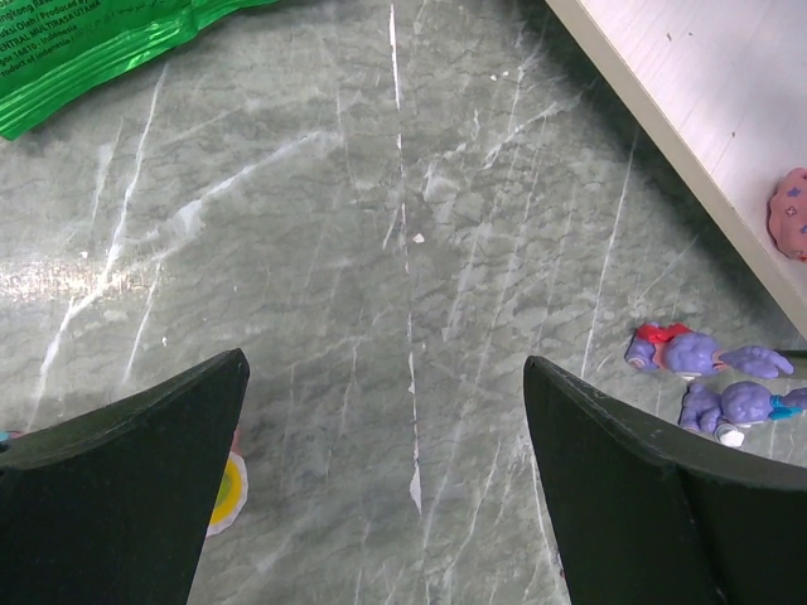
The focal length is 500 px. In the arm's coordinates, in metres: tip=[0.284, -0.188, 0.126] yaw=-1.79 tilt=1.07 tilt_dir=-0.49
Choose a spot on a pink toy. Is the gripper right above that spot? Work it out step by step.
Pink toy: pixel (788, 202)
Going straight down, the gripper lands at: (293, 364)
Offset right in the picture ≈ 0.278 m
Offset up in the picture ≈ 0.102 m
Picture right, in the arm's axes = (cos(yaw), sin(yaw)) = (cos(-1.79), sin(-1.79)) = (-0.217, -0.976)
Picture up, in the arm's axes = (-sin(yaw), cos(yaw)) = (0.976, -0.217)
Move = offset right × picture right + offset up × picture up = 0.278 × (-0.217, -0.976) + 0.102 × (0.976, -0.217) = (0.039, -0.293) m
New position = tip + move = (0.284, -0.188) + (0.039, -0.293) = (0.323, -0.481) m
Length of the move = √(0.039² + (-0.293)²) = 0.296 m
Lined up (within 0.02 m)? 0.296 ≥ 0.02, so no
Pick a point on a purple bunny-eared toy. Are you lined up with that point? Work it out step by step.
Purple bunny-eared toy: pixel (690, 353)
Going straight down, the gripper lands at: (293, 364)
Offset right in the picture ≈ 0.238 m
Offset up in the picture ≈ 0.009 m
Picture right, in the arm's axes = (cos(yaw), sin(yaw)) = (cos(-1.79), sin(-1.79)) = (-0.217, -0.976)
Picture up, in the arm's axes = (-sin(yaw), cos(yaw)) = (0.976, -0.217)
Move = offset right × picture right + offset up × picture up = 0.238 × (-0.217, -0.976) + 0.009 × (0.976, -0.217) = (-0.043, -0.234) m
New position = tip + move = (0.284, -0.188) + (-0.043, -0.234) = (0.241, -0.422) m
Length of the move = √((-0.043)² + (-0.234)²) = 0.238 m
Lined up (within 0.02 m)? 0.238 ≥ 0.02, so no
